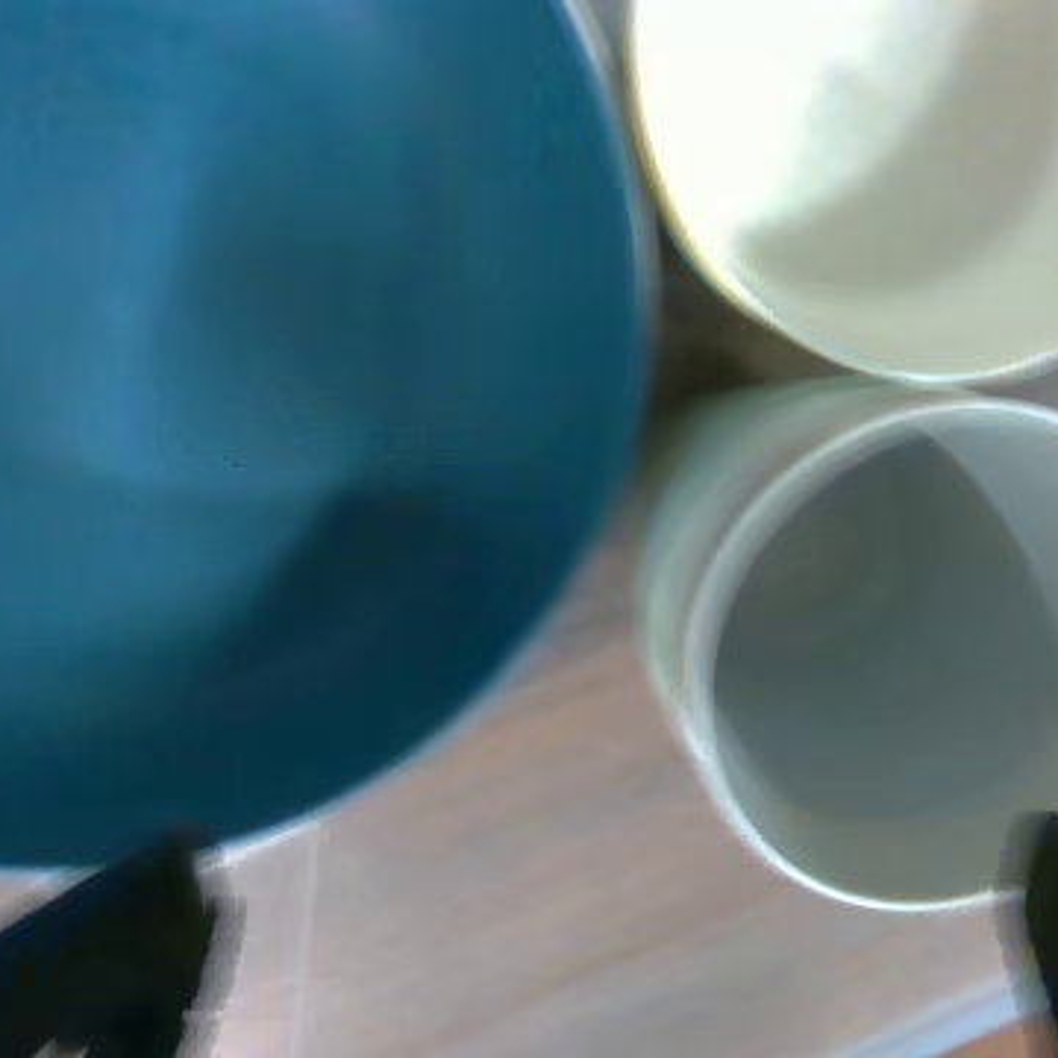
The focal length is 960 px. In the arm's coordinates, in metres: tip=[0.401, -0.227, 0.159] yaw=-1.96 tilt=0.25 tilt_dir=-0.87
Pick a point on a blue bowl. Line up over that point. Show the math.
Blue bowl: pixel (168, 268)
Where the gripper would land: (568, 594)
Error right in the image ≈ -0.082 m
Error up in the image ≈ 0.062 m
Image right, in the arm's axes = (cos(yaw), sin(yaw)) = (cos(-1.96), sin(-1.96)) = (-0.379, -0.925)
Image up, in the arm's axes = (-sin(yaw), cos(yaw)) = (0.925, -0.379)
Move = error right × image right + error up × image up = -0.082 × (-0.379, -0.925) + 0.062 × (0.925, -0.379) = (0.088, 0.052) m
Goal = tip + move = (0.401, -0.227) + (0.088, 0.052) = (0.489, -0.175) m
Length of the move = √(0.088² + 0.052²) = 0.102 m
Already lined up (within 0.02 m)? 0.102 ≥ 0.02, so no
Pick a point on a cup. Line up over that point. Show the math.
Cup: pixel (947, 166)
Where the gripper would land: (568, 594)
Error right in the image ≈ 0.089 m
Error up in the image ≈ 0.085 m
Image right, in the arm's axes = (cos(yaw), sin(yaw)) = (cos(-1.96), sin(-1.96)) = (-0.379, -0.925)
Image up, in the arm's axes = (-sin(yaw), cos(yaw)) = (0.925, -0.379)
Move = error right × image right + error up × image up = 0.089 × (-0.379, -0.925) + 0.085 × (0.925, -0.379) = (0.045, -0.115) m
Goal = tip + move = (0.401, -0.227) + (0.045, -0.115) = (0.446, -0.342) m
Length of the move = √(0.045² + (-0.115)²) = 0.123 m
Already lined up (within 0.02 m)? 0.123 ≥ 0.02, so no
